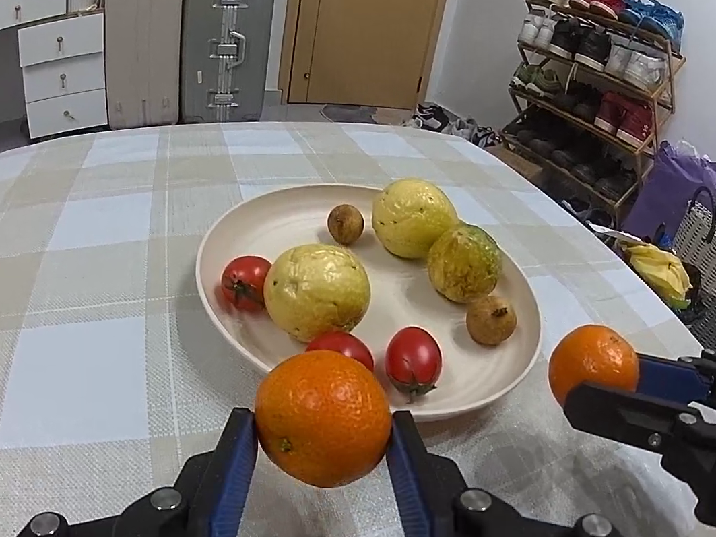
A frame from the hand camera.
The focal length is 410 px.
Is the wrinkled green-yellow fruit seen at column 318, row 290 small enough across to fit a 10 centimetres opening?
Yep.
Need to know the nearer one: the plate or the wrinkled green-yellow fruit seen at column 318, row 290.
The wrinkled green-yellow fruit.
